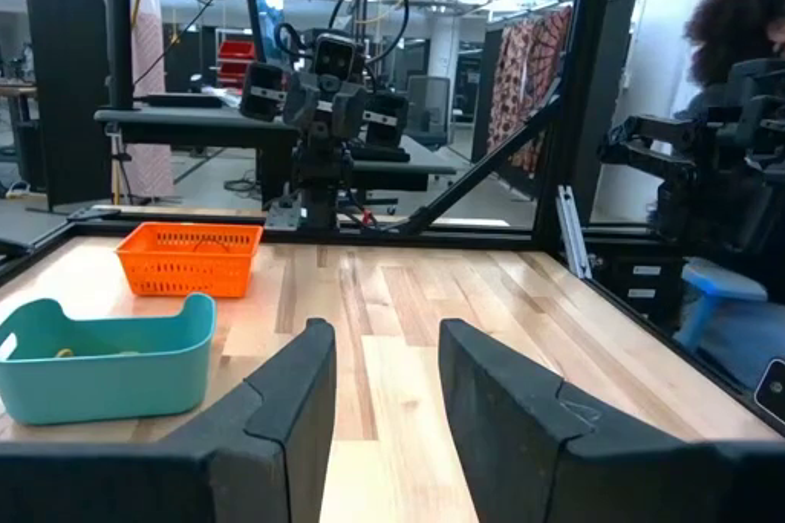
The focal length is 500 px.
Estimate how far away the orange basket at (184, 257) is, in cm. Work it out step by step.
Actual size ~ 14.0 cm
Opposite edges: (119, 257), (251, 262)
Apparent size = sqrt((251 - 119)**2 + (262 - 257)**2) = 132 px
Depth = focal length * actual size / apparent size = 500 * 14.0 / 132 = 53.0 cm
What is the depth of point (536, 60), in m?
4.635
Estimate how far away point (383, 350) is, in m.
0.473
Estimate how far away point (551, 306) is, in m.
0.590
